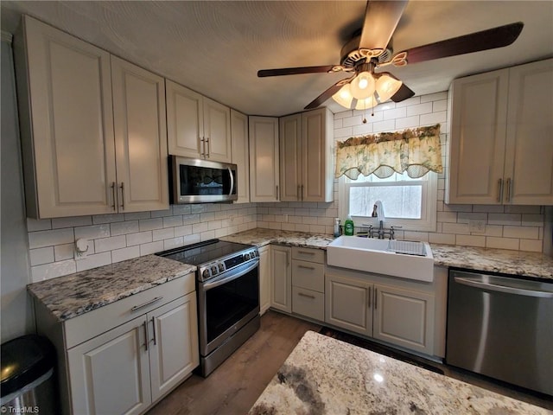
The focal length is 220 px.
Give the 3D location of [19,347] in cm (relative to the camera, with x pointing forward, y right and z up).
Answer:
(121, -139, -76)

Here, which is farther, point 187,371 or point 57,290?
point 187,371

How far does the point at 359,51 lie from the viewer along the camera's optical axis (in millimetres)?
1129

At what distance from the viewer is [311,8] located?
113 cm

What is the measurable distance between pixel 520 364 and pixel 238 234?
2668mm

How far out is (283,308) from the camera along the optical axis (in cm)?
254

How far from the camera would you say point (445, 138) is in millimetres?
2164

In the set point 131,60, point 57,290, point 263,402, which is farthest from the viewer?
point 131,60

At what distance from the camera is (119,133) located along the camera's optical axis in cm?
153

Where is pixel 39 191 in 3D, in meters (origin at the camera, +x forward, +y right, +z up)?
(1.22, -1.28, 0.09)

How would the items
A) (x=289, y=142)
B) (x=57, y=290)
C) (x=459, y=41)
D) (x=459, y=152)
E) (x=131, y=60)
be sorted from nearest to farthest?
(x=459, y=41)
(x=57, y=290)
(x=131, y=60)
(x=459, y=152)
(x=289, y=142)

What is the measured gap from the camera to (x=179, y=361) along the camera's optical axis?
1604 mm

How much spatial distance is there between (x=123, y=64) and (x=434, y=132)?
264 cm

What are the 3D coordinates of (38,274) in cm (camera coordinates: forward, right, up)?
(140, -148, -42)

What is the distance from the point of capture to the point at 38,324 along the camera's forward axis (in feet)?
4.50

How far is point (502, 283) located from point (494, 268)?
11 centimetres

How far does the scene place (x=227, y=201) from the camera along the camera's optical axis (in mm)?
2309

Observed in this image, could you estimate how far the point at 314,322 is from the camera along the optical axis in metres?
2.43

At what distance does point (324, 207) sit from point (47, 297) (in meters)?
2.51

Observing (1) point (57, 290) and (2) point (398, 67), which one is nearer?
(1) point (57, 290)

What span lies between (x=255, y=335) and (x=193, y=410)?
82 centimetres

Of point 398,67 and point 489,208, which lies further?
point 489,208

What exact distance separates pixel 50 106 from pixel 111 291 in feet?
3.53
